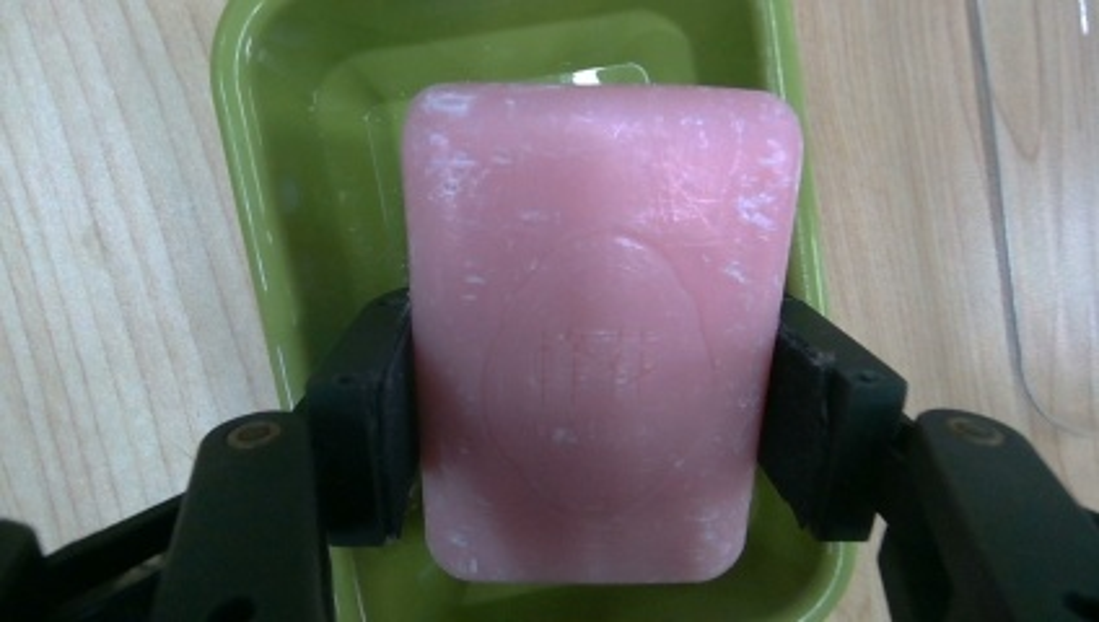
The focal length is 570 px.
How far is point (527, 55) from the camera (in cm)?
10.6
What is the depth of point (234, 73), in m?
0.083
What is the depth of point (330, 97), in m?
0.101
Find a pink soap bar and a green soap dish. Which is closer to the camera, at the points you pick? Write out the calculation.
Pink soap bar: pixel (600, 198), depth ≈ 6.1 cm
Green soap dish: pixel (325, 63), depth ≈ 9.7 cm
Compare the depths: 6.1 < 9.7
Answer: pink soap bar
